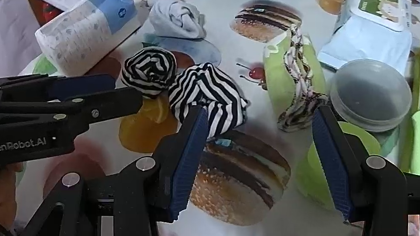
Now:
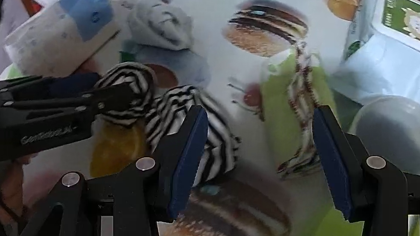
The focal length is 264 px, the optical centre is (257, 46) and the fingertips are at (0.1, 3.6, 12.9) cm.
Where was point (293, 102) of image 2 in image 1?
[288, 67]
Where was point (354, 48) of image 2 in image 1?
[337, 30]
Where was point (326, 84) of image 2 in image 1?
[315, 58]
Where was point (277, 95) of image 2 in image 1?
[277, 69]
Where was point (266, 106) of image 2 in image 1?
[268, 78]
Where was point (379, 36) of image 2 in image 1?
[356, 18]
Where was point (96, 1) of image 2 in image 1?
out of view
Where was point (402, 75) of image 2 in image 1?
[376, 48]
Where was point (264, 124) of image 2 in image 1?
[266, 92]
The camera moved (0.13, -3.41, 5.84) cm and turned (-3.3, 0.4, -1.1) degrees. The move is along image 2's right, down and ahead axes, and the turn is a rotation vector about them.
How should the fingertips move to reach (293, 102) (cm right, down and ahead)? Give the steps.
In image 1: (288, 67)
Lens distortion: small
Corrected for the turn = (288, 67) rotated by (3.3, -0.4, 1.1) degrees = (286, 52)
Parallax in y = 52 - 102 = -50 px
Pixels from centre = 52 - 46 = 6 px
Depth = (focal length * move down - pixels from centre * move ahead) / parallax = (264 * (-3.41) - 6 * 5.84) / (-50) = (-900.24 - 35.04) / (-50) = -935.28 / (-50) = 18.7 cm
Right of the camera = (x - centre x) * depth / focal length = (293 - 257) * 18.7 / 264 = 2.5 cm
Down from the camera = (y - centre y) * depth / focal length = (102 - 46) * 18.7 / 264 = 4.0 cm
Offset = (right, down, depth) - fingertips = (2.5, 4.0, 18.7) - (0.1, 3.6, 12.9) = (2.4, 0.4, 5.8) cm
Would the fingertips close on that exact spot? no
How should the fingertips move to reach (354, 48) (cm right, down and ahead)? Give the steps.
In image 1: (337, 30)
Lens distortion: small
Corrected for the turn = (337, 30) rotated by (3.3, -0.4, 1.1) degrees = (336, 16)
Parallax in y = 16 - 48 = -32 px
Pixels from centre = 16 - 46 = -30 px
Depth = (focal length * move down - pixels from centre * move ahead) / parallax = (264 * (-3.41) - (-30) * 5.84) / (-32) = (-900.24 - (-175.2)) / (-32) = -725.04 / (-32) = 22.7 cm
Right of the camera: about 8.8 cm
Down from the camera: about 0.2 cm
Offset = (right, down, depth) - fingertips = (8.8, 0.2, 22.7) - (0.1, 3.6, 12.9) = (8.7, -3.4, 9.8) cm
Would the fingertips close on that exact spot? no
